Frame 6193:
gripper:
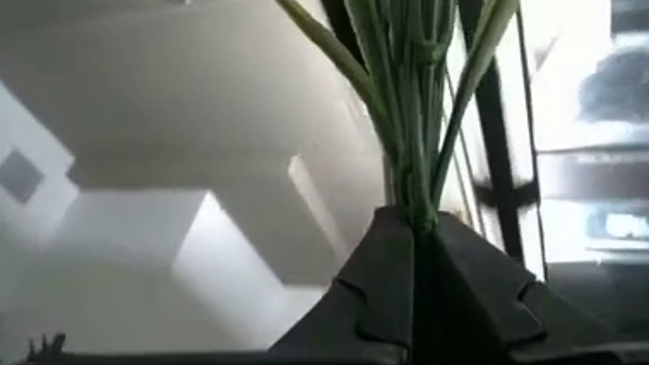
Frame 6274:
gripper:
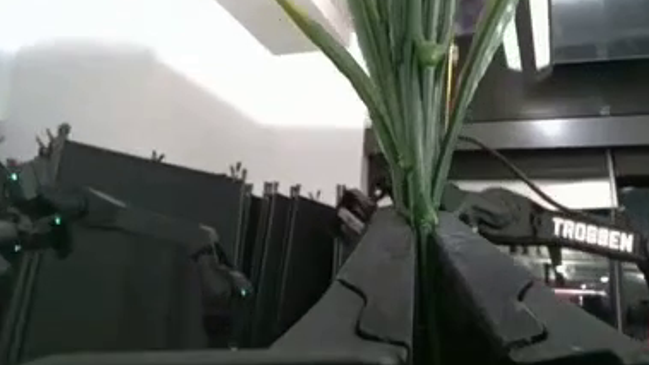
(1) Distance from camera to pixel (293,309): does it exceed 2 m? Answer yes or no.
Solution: yes
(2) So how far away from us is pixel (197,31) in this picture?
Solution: ~3.35 m
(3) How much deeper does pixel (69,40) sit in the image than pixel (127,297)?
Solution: ~1.05 m
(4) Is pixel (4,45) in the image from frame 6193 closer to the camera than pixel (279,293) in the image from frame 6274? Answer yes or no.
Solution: no
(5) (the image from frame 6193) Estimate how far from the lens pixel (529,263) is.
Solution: ~2.02 m
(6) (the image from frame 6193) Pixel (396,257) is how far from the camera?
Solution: ~0.08 m
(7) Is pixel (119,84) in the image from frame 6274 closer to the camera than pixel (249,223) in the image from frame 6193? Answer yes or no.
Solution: yes
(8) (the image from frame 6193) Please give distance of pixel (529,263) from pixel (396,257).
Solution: ~2.10 m
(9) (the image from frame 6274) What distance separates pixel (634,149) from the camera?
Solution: ~3.18 m
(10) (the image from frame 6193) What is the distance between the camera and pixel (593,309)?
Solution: ~3.06 m
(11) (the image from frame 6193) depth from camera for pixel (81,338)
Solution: ~3.21 m
